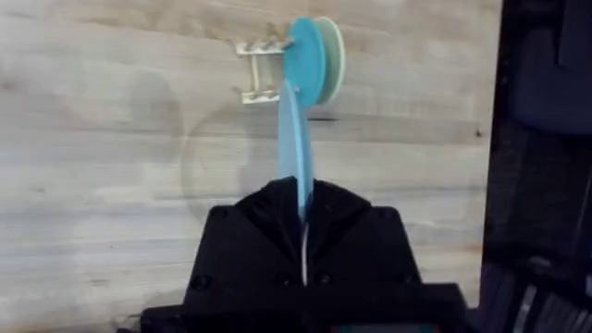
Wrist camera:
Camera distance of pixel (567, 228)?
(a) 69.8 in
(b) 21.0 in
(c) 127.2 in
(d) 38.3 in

(a) 69.8 in

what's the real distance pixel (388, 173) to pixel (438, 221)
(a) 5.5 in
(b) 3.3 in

(a) 5.5 in

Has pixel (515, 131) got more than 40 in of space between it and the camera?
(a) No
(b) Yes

(b) Yes

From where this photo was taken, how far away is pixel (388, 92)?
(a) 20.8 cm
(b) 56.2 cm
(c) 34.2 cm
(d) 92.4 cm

(b) 56.2 cm

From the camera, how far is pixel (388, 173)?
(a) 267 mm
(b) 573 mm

(b) 573 mm

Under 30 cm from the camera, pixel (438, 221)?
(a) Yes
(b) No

(b) No

